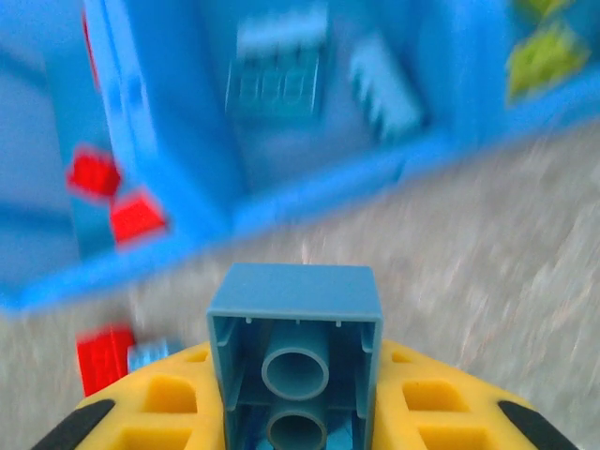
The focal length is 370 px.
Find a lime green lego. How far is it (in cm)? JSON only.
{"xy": [550, 56], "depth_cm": 22.3}
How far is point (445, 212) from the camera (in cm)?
23.8
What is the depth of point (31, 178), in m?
0.275
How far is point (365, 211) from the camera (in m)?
0.250
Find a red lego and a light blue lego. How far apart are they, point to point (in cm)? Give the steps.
Red lego: at (136, 217), depth ≈ 24.8 cm
Light blue lego: at (294, 370), depth ≈ 7.8 cm
Difference in the image plane ≈ 11.7 cm
Depth difference = 24.8 - 7.8 = 17.0 cm
Total distance = √(difference in the image plane² + depth difference²) = √(11.7² + 17.0²) = 20.6 cm
